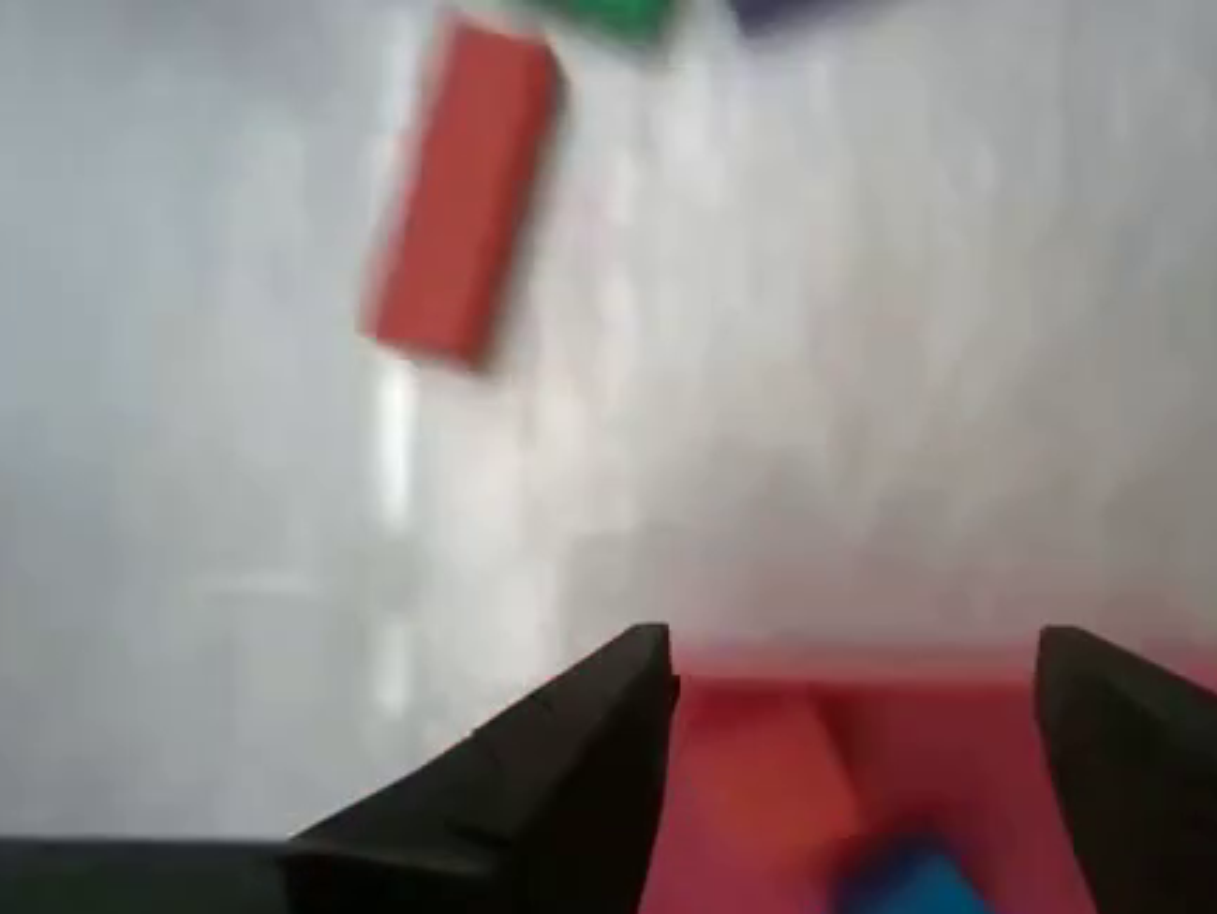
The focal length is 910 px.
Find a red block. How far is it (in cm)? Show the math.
Pixel: (490, 108)
Endpoints: (411, 179), (523, 209)
Size in the image = sqrt((523 - 411)**2 + (209 - 179)**2) = 116 px
Physical size ~ 2.5 cm
Distance = focal length * physical size / size in the image = 910 * 2.5 / 116 = 19.6 cm
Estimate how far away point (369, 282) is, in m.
0.221
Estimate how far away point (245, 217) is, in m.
0.219
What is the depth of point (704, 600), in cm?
22.5
